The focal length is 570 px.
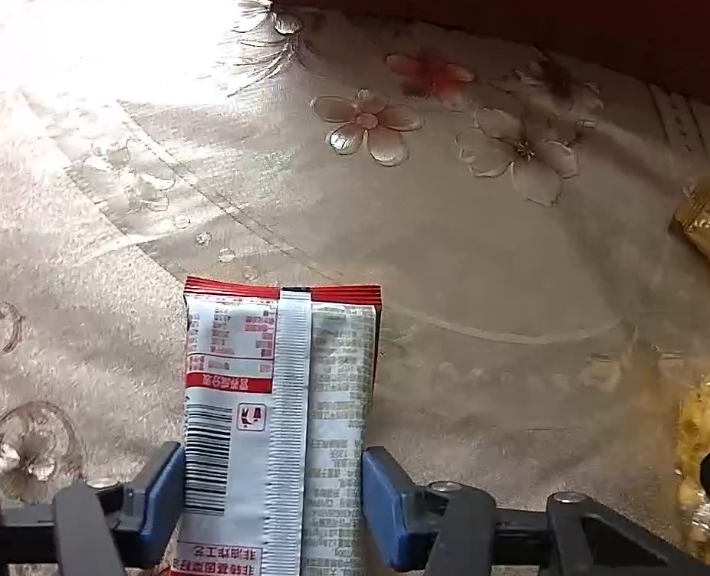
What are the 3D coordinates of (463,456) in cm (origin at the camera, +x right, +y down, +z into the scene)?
(3.4, 5.1, 16.9)

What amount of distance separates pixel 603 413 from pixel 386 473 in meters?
0.100

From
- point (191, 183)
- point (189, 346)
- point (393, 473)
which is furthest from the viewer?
point (191, 183)

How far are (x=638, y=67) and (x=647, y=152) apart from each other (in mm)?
55

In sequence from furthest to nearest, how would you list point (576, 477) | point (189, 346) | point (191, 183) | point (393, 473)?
point (191, 183), point (576, 477), point (189, 346), point (393, 473)

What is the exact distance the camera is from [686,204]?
233mm

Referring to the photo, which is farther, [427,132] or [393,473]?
[427,132]

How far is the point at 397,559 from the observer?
9.9 cm

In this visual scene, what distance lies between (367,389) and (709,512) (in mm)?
132

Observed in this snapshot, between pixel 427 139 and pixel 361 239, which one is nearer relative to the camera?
pixel 361 239

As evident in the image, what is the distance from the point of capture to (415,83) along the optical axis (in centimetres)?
23.4

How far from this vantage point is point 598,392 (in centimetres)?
18.7

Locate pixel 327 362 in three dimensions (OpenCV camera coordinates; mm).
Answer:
(-7, 20, 153)

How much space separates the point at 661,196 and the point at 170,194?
0.692 feet

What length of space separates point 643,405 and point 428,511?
0.406 feet

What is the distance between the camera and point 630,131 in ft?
0.821

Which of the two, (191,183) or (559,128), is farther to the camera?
(559,128)

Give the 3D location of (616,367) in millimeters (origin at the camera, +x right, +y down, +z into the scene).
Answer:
(96, 27, 193)

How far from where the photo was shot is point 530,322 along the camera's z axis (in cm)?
19.3

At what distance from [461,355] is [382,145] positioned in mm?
86

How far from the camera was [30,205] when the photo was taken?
17.9 centimetres

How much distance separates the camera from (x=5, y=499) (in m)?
0.137

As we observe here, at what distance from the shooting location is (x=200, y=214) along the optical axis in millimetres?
189
